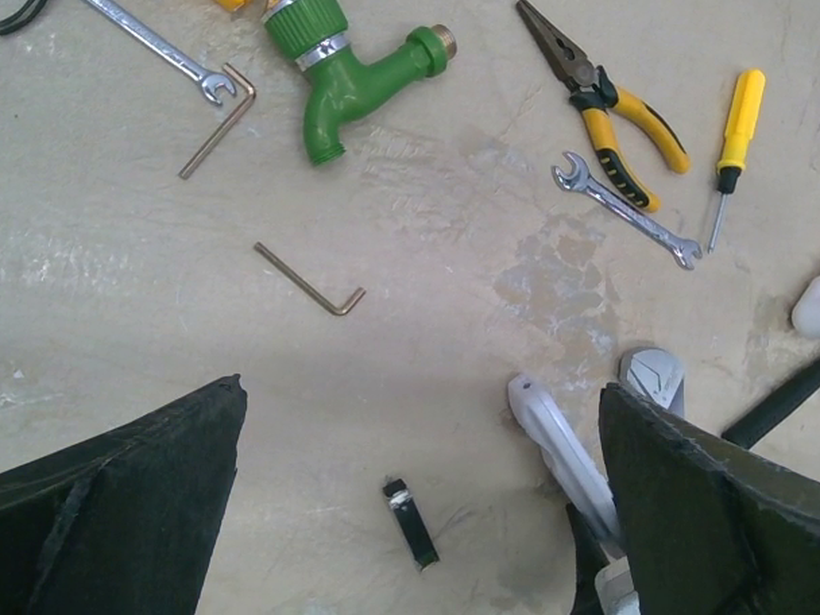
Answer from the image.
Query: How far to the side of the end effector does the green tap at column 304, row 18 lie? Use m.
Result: 0.064 m to the left to line up with the green tap at column 304, row 18.
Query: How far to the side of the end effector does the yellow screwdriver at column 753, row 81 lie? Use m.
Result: 0.232 m to the right to line up with the yellow screwdriver at column 753, row 81.
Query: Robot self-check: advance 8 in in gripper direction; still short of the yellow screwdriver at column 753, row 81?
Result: Yes
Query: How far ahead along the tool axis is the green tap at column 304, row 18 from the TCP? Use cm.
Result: 20.5 cm forward.
